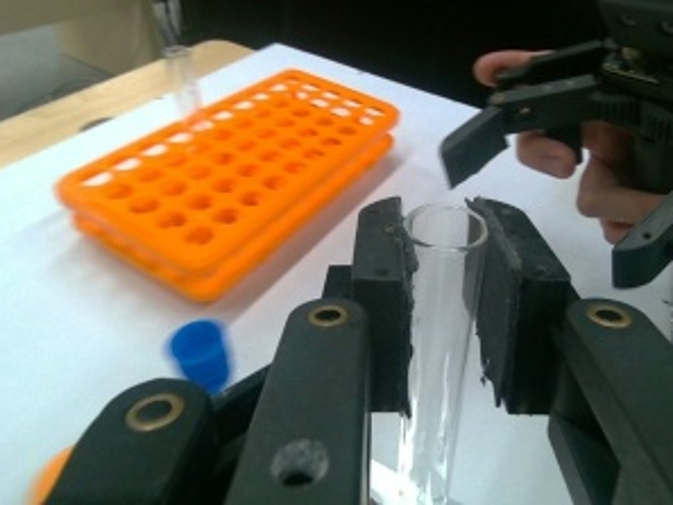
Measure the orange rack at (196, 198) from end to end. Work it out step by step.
Real size ~ 24.4 cm
Opposite edges: (112, 250), (394, 110)
Size in the image = sqrt((394 - 112)**2 + (250 - 110)**2) = 315 px
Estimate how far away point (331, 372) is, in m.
0.06
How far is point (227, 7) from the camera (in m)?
1.40
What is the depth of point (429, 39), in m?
1.15
